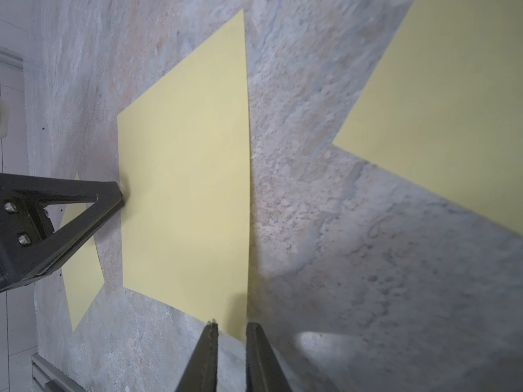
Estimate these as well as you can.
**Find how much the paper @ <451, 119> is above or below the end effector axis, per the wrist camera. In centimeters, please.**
Up: 8.1cm.

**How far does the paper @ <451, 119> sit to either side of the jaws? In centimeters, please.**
Right: 6.0cm.

